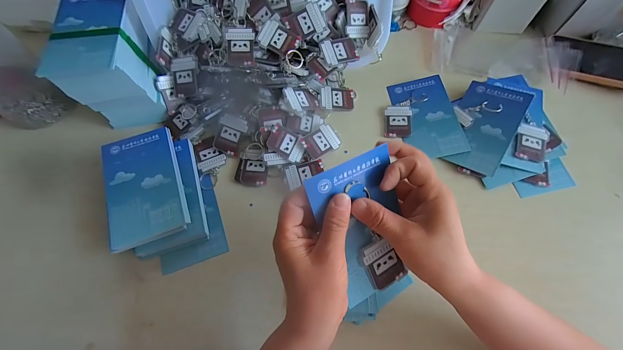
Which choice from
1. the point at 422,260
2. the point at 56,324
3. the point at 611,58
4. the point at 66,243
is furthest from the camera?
the point at 611,58

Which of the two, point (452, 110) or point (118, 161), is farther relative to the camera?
point (452, 110)

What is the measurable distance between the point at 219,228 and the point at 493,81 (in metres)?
0.435

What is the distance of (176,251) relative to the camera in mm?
328

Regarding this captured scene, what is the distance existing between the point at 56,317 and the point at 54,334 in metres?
0.018

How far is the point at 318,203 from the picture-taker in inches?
8.78

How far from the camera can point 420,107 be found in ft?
1.318

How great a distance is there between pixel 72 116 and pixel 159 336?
342 millimetres

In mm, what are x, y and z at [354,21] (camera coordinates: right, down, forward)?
(64, -227, 406)

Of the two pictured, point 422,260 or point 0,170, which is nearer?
point 422,260

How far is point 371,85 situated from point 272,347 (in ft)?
1.229

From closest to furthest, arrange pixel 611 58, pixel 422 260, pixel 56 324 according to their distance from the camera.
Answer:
pixel 422 260, pixel 56 324, pixel 611 58

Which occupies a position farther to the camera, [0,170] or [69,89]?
[0,170]

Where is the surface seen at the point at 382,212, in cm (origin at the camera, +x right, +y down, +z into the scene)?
(5.7, 3.0, 22.0)

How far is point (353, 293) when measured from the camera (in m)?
0.255

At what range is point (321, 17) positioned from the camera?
38.3cm

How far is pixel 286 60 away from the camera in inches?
14.78

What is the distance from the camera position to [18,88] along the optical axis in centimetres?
37.1

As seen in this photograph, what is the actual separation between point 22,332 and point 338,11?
1.800 feet

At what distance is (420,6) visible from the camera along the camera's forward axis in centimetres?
46.6

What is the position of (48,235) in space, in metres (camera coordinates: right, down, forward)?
(-0.348, 0.080, 0.363)

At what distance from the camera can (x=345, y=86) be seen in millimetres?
428

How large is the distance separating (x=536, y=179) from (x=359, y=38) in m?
0.314
